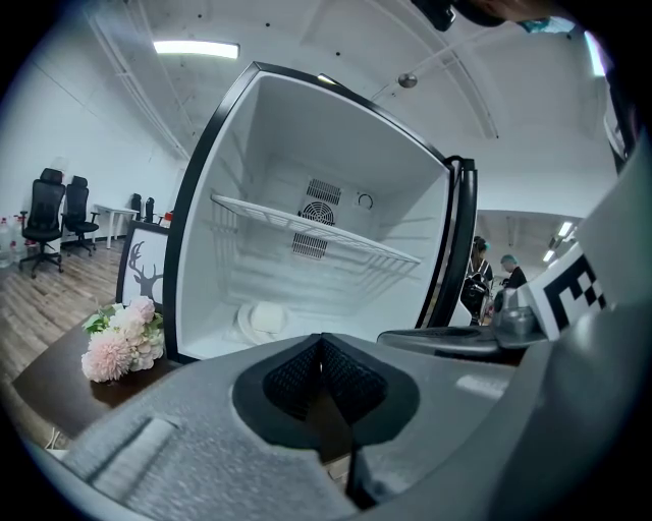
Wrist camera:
**Which is nearer to us in this shot, pixel (388, 321) or pixel (420, 261)? Answer in a sentence.**
Pixel (420, 261) is in front.

**Estimate, in the real 3D scene, the distance from pixel (363, 216) to the plate near (246, 325). Tell me briefly.**
roughly 39.0 centimeters

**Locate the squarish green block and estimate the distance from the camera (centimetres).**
I don't see a squarish green block.

**How far does the camera sit from pixel (296, 322)? Tell me briefly.**
33.8 centimeters, roughly.

